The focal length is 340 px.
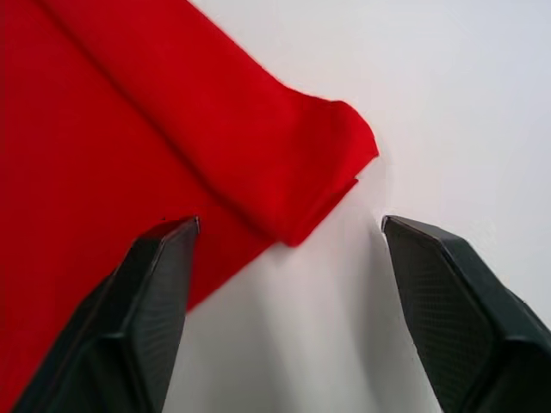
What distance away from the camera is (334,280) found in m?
0.10

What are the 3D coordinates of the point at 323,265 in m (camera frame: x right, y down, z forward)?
(0.015, 0.019, 0.104)

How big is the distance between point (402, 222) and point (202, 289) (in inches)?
2.43

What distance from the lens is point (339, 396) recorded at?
8.9cm

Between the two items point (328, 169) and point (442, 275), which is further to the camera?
point (328, 169)

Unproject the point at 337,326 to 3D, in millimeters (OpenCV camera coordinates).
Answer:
(18, 36, 97)

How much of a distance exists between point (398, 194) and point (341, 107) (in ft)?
0.12

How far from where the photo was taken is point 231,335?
0.320 feet

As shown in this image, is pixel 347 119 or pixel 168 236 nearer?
pixel 168 236

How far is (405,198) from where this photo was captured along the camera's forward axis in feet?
0.35

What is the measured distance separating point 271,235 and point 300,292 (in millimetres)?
19

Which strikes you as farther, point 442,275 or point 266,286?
point 266,286

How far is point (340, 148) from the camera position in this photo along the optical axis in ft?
0.35

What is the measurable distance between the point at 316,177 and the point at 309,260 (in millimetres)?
26

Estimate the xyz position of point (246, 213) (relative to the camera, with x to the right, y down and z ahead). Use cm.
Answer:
(-0.9, 0.3, 10.5)

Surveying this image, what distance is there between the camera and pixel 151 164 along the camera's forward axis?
0.12 m

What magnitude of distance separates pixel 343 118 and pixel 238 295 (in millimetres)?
67

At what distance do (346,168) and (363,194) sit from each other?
0.01m

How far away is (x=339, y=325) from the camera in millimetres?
97

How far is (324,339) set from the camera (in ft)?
0.32

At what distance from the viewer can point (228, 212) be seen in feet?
0.35
